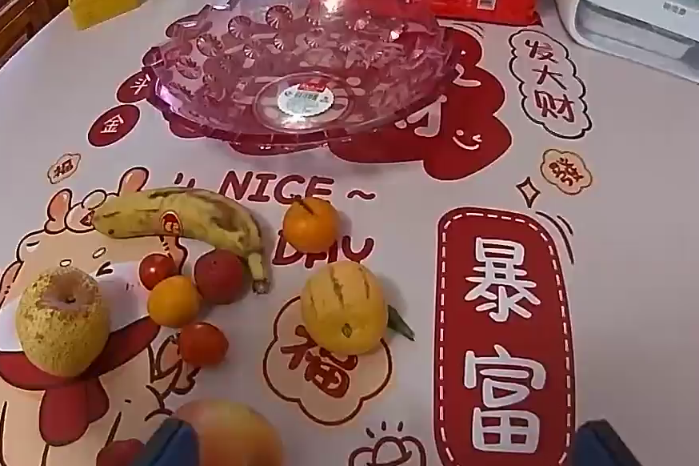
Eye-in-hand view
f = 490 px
**Question:** Would the yellow fruit seen at (345, 304) go between two walls 7.4 centimetres apart? (Y/N)
**Answer:** Y

**Question:** Determine whether the yellow fruit seen at (345, 304) or the red apple seen at (238, 445) is closer to the camera. Tell me briefly.
**Answer:** The red apple, it seems.

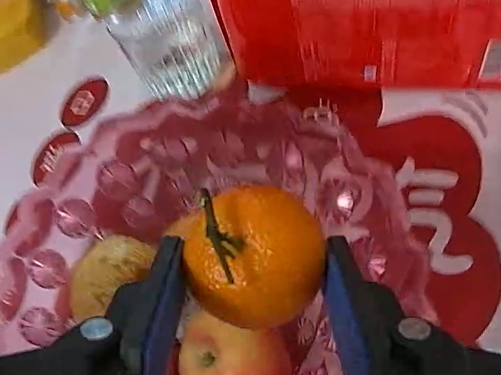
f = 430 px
**Question:** Would the orange seen at (253, 255) go between two walls 5 centimetres apart? (Y/N)
**Answer:** Y

